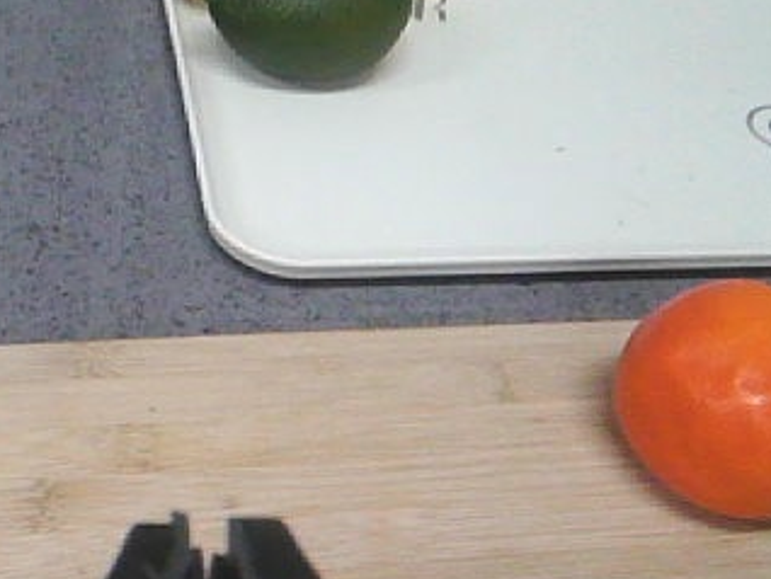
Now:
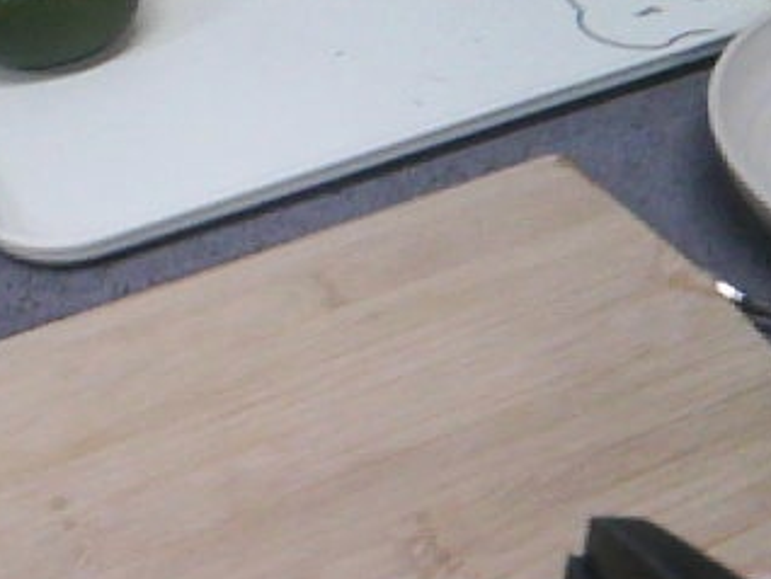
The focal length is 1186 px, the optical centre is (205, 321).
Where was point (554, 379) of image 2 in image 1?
[683, 531]
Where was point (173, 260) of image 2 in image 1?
[365, 303]
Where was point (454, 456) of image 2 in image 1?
[579, 573]
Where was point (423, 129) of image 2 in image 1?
[622, 255]
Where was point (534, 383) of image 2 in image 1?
[665, 530]
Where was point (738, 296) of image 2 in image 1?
out of view
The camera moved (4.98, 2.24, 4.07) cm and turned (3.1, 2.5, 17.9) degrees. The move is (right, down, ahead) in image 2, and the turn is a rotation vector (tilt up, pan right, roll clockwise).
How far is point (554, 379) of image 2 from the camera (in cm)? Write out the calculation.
Match in image 1: (683, 531)
Lens distortion: small
Corrected for the turn = (683, 531) rotated by (-3.1, -2.5, -17.9) degrees = (678, 444)
Shift in x = 678 − 554 = 124 px
Pixels from centre = 678 − 205 = 473 px
Depth = (focal length × move right − pixels from centre × move ahead) ÷ shift = (1186 × 4.98 − 473 × 4.07) ÷ 124 = (5906.28 − 1925.11) ÷ 124 = 3981.17 ÷ 124 = 32.1 cm
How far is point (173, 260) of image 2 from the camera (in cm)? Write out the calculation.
Match in image 1: (365, 303)
Lens distortion: small
Corrected for the turn = (365, 303) rotated by (-3.1, -2.5, -17.9) degrees = (310, 326)
Shift in x = 310 − 173 = 137 px
Pixels from centre = 310 − 205 = 105 px
Depth = (focal length × move right − pixels from centre × move ahead) ÷ shift = (1186 × 4.98 − 105 × 4.07) ÷ 137 = (5906.28 − 427.35) ÷ 137 = 5478.93 ÷ 137 = 40.0 cm
